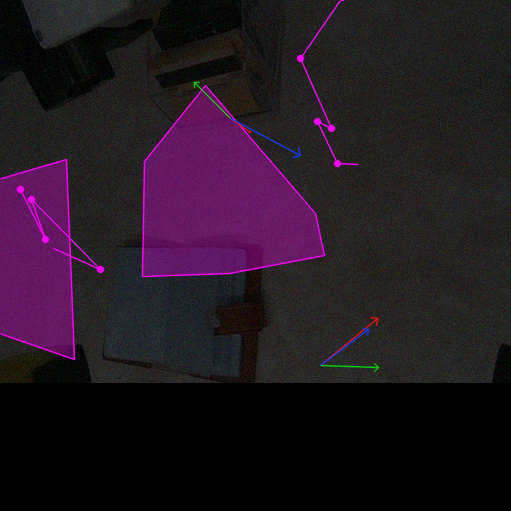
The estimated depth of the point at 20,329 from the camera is 0.481 m.
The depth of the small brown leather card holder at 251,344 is 0.307 m.
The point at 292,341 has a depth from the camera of 0.295 m.
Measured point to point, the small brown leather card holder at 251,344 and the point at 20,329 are 0.316 m apart.
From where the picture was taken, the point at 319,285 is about 0.293 m away.
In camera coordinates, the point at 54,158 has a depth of 0.514 m.
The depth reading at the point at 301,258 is 0.306 m.
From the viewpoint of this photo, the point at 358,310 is 0.274 m away.
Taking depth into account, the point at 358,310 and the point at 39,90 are 0.248 m apart.
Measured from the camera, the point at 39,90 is 0.273 m away.
